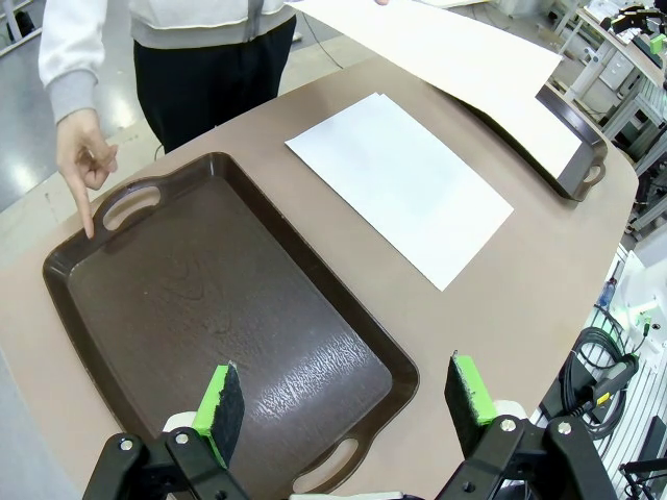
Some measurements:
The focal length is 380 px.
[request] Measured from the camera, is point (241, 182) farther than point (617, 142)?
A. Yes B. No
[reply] B. No
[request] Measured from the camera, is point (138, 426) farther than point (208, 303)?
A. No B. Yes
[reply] A. No
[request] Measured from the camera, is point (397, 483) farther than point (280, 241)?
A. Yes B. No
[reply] B. No
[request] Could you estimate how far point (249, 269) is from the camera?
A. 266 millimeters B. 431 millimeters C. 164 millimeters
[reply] B. 431 millimeters
